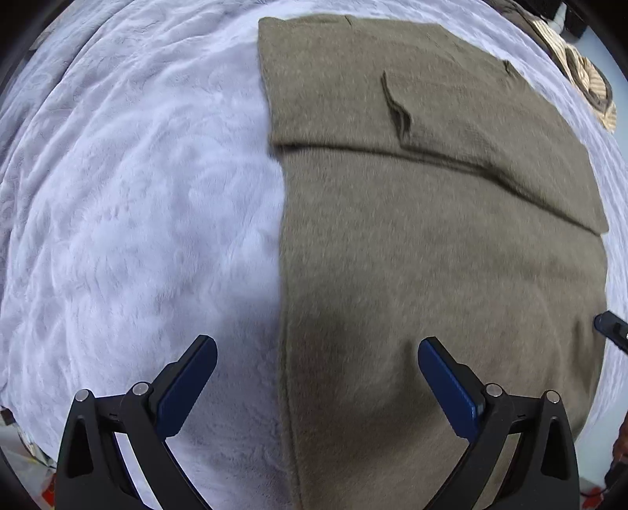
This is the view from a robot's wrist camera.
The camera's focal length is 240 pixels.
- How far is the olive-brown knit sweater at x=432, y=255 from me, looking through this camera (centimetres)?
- Its depth is about 11.5 centimetres.
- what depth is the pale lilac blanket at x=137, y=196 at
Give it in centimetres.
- Looks like 11.5 centimetres.
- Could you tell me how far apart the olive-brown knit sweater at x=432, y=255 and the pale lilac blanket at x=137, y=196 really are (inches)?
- Somewhere around 6.8 inches.
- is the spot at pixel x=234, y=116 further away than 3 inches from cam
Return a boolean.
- true
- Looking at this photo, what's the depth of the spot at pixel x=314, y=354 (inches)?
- About 4.3 inches.
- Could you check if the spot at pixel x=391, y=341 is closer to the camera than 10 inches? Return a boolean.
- true
